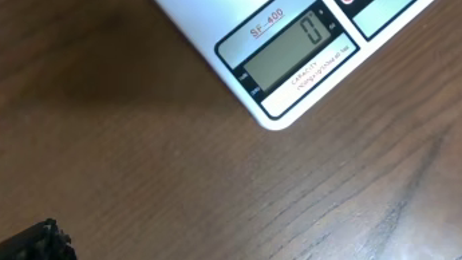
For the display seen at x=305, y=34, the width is 1.9 cm.
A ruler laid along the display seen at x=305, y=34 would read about 5.2 cm.
